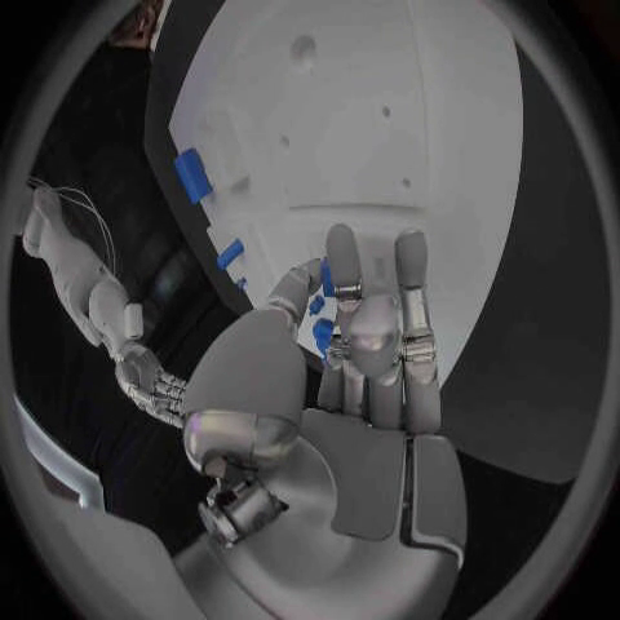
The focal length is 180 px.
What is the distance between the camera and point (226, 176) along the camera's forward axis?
13.2 centimetres

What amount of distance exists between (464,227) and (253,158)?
16.5 cm

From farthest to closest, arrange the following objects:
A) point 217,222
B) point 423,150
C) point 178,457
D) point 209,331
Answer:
1. point 209,331
2. point 178,457
3. point 217,222
4. point 423,150

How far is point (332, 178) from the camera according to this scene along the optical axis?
0.319 feet

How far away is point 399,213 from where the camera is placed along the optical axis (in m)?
0.09

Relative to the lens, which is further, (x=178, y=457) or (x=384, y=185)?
(x=178, y=457)

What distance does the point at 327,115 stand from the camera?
0.07m

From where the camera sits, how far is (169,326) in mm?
1040

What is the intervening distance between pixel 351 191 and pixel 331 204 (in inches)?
0.99

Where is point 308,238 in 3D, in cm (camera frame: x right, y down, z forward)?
(-0.4, -4.9, 14.4)

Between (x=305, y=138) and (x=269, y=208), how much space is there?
0.260ft

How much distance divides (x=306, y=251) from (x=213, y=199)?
17.2 centimetres

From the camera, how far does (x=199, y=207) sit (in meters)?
0.28

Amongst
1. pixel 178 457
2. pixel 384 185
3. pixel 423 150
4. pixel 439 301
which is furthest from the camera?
pixel 178 457

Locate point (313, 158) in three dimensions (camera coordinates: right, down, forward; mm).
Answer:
(1, -77, 95)

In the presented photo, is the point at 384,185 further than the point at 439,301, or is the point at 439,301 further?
the point at 439,301

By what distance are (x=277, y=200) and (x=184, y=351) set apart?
1279 mm

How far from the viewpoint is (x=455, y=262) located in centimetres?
8.6

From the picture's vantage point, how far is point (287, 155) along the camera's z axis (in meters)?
0.10

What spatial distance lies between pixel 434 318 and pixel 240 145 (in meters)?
0.21

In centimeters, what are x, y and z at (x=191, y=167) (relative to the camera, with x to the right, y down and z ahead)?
(-15.4, -14.6, 16.5)

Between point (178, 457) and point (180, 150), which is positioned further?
point (178, 457)

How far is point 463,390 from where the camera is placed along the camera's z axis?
0.472 feet
